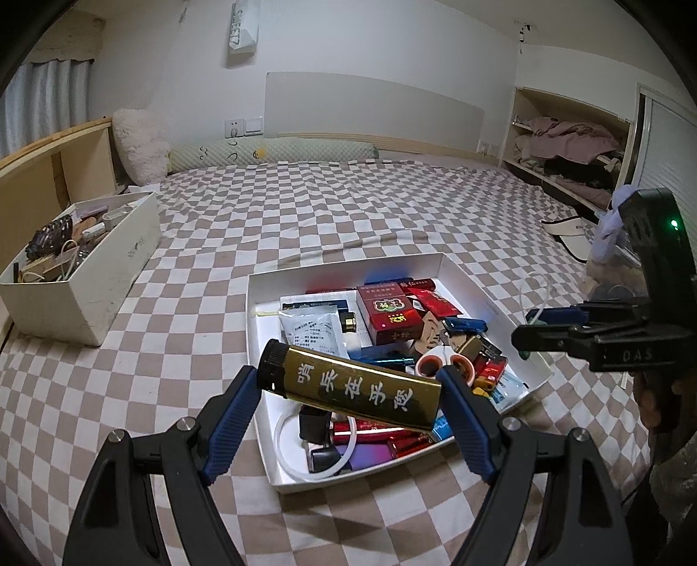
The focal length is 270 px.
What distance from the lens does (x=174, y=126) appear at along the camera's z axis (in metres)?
0.793

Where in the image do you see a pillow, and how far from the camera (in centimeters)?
[142, 146], 59.2 centimeters

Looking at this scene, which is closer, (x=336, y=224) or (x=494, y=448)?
(x=494, y=448)

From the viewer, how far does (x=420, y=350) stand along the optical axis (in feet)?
0.926

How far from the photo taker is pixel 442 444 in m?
0.184

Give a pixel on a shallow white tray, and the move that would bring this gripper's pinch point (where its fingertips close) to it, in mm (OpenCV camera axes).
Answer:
[344,268], offset (-1, -78, 251)

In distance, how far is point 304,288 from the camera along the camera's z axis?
37.5cm

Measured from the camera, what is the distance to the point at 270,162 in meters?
0.928

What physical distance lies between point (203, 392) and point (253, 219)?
1.397 feet

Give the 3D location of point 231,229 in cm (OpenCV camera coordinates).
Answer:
(-24.4, -14.8, 51.9)

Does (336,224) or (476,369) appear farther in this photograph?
(336,224)

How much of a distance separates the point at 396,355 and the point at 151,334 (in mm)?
318

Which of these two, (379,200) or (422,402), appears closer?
(422,402)

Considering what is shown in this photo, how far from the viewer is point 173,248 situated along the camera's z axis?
0.449 metres

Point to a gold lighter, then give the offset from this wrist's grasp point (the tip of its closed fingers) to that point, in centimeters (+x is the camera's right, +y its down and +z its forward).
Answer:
[362, 388], offset (0.7, 0.1, -2.8)

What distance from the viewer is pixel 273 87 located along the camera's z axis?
2.740 ft

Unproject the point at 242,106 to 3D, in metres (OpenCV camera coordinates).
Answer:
(-0.435, -0.814, 0.852)

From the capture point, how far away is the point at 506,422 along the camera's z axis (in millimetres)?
69

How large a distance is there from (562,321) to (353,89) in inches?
48.18

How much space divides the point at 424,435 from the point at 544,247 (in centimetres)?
69.2
